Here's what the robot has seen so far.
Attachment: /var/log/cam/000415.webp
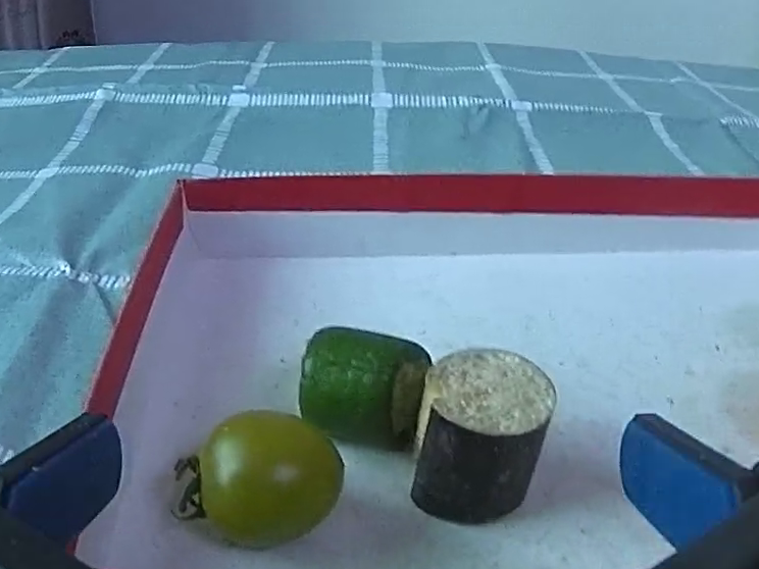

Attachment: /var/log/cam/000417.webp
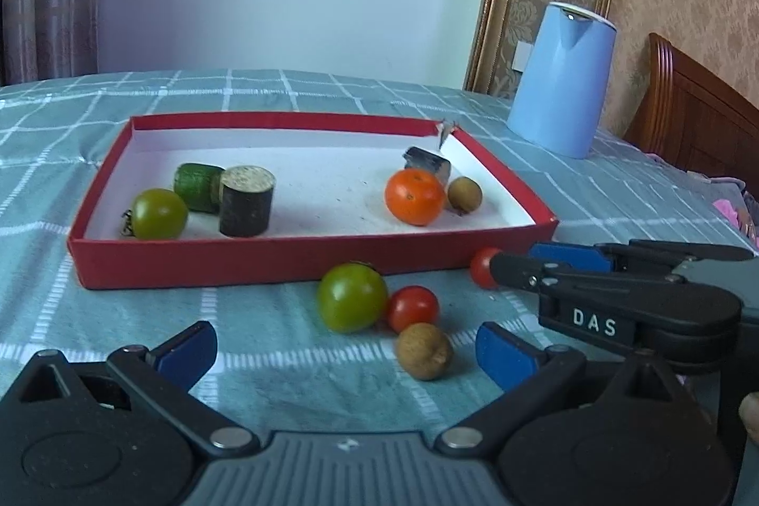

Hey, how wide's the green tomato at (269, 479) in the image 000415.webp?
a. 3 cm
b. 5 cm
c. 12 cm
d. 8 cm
a. 3 cm
